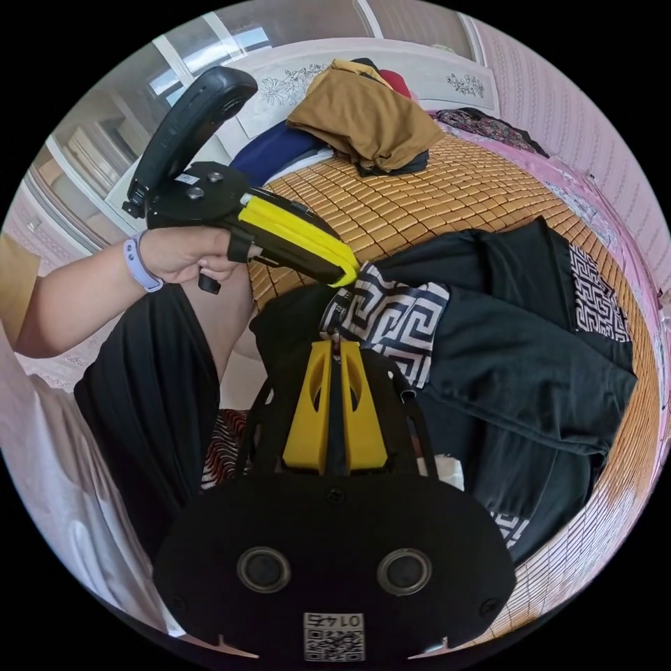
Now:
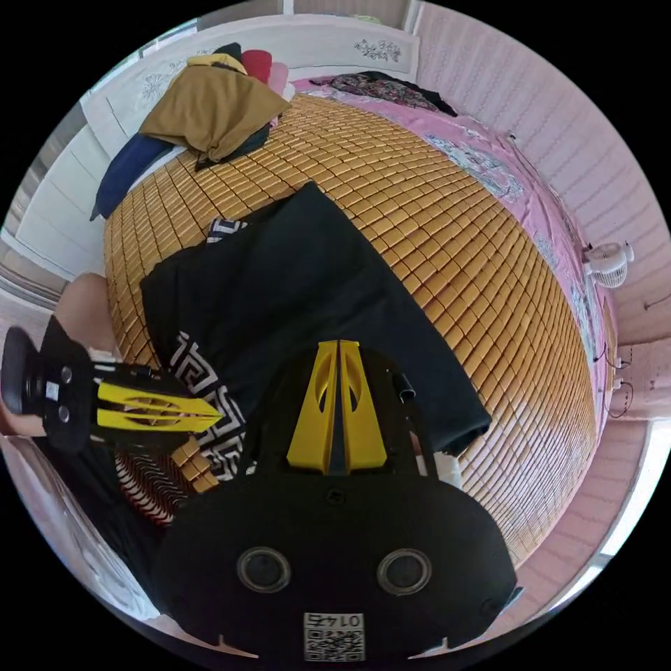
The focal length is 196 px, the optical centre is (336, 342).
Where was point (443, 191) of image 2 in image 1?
[578, 240]
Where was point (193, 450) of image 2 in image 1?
hidden
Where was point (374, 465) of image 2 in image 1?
on the gripper
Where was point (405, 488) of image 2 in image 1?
on the gripper
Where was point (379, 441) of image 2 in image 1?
on the gripper
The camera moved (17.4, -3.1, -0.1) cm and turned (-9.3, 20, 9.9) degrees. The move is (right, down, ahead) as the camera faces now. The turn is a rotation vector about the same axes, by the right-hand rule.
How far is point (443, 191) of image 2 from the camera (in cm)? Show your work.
Same point in image 1: (578, 240)
Lens distortion: too large to triangulate
Depth ≈ 27.7 cm
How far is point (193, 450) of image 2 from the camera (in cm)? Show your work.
Same point in image 1: hidden, so can't triangulate
Depth ≈ 17.8 cm
